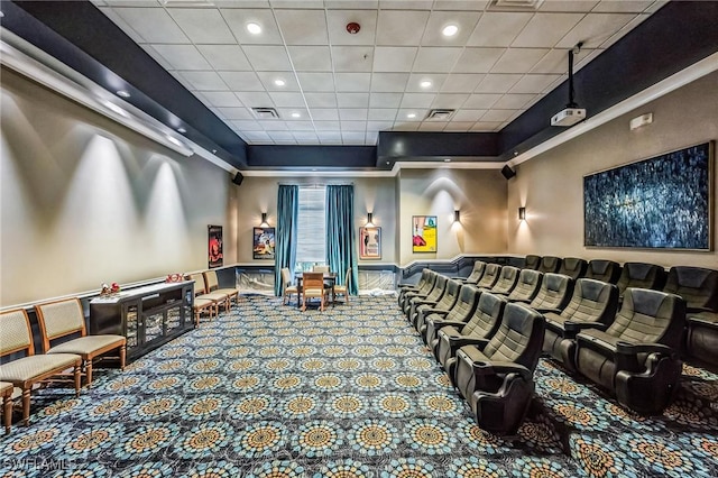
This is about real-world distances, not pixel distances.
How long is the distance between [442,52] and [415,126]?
2.68 metres

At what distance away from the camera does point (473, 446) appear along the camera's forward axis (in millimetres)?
2258

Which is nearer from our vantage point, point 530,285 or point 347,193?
point 530,285

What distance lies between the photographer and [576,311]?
12.2 feet

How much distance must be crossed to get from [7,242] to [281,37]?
3567 millimetres

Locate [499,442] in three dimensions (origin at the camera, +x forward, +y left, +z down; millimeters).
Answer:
(2277, -1050, 1518)

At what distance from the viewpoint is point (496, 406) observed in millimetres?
2264

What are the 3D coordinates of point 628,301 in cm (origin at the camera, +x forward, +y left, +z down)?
(312, -276, 64)

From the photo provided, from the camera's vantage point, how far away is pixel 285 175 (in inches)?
342

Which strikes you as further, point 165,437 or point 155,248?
point 155,248

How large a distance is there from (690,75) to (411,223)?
5211 mm

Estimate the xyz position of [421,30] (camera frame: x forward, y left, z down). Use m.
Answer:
(3.44, -0.70, -2.34)

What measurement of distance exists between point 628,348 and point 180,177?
278 inches

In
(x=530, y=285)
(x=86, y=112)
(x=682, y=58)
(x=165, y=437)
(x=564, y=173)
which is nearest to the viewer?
(x=165, y=437)

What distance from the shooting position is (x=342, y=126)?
256 inches

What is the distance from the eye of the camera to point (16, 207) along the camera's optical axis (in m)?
3.14

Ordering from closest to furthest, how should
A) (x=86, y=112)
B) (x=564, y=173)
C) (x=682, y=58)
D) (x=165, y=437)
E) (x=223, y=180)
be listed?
(x=165, y=437) → (x=682, y=58) → (x=86, y=112) → (x=564, y=173) → (x=223, y=180)

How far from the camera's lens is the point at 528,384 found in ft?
7.52

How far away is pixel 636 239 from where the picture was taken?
13.9 ft

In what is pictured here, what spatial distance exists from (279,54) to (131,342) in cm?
416

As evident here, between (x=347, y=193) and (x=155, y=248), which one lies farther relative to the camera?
(x=347, y=193)

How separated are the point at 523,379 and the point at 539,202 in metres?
5.41

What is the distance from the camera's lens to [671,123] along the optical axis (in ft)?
12.4
